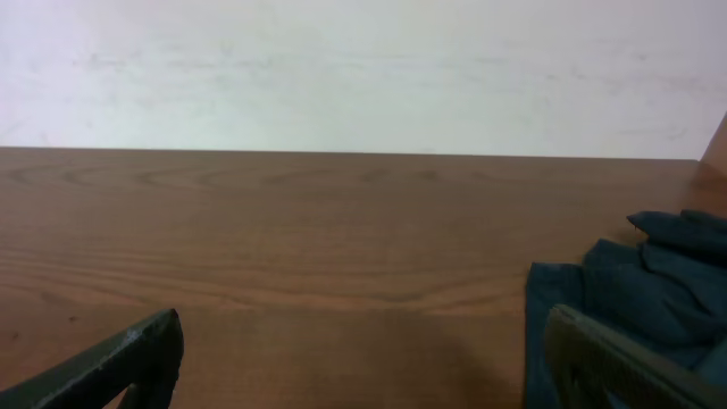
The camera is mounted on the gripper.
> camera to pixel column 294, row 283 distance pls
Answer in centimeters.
34.5 cm
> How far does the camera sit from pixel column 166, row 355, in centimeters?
8.8 cm
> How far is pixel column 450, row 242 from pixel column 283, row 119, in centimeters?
33.7 cm
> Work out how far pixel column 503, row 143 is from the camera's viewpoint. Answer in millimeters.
598 mm
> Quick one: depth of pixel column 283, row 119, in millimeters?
587 mm
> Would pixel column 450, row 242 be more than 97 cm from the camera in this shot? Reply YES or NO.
NO
